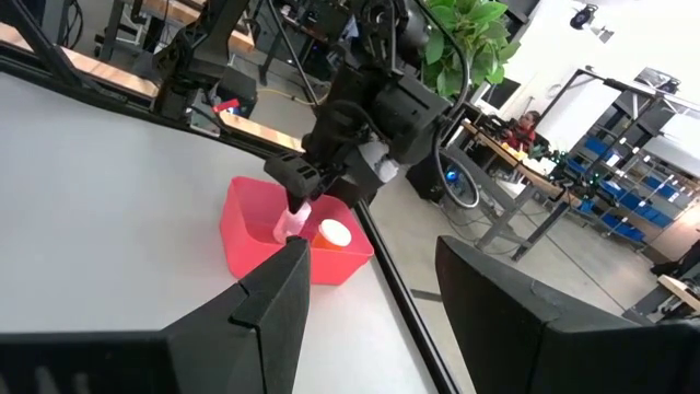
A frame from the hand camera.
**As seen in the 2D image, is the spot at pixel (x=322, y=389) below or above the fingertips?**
Below

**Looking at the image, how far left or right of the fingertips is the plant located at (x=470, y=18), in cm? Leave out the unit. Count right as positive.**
12.3

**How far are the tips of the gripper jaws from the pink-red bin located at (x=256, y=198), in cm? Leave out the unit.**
39.1

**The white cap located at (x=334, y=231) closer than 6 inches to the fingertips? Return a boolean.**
False

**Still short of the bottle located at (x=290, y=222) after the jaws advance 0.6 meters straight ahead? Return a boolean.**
False

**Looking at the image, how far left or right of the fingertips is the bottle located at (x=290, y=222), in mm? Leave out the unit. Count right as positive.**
-86

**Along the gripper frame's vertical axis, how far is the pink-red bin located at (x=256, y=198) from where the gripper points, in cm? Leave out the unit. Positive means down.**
11.8

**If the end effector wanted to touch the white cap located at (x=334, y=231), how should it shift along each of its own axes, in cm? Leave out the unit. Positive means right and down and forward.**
[-3.0, 15.3, 32.2]

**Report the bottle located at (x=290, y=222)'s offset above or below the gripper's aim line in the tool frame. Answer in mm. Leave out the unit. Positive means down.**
138

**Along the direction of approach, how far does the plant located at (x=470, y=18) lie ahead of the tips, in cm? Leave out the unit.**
33.5

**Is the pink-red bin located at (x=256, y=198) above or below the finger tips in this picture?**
Above

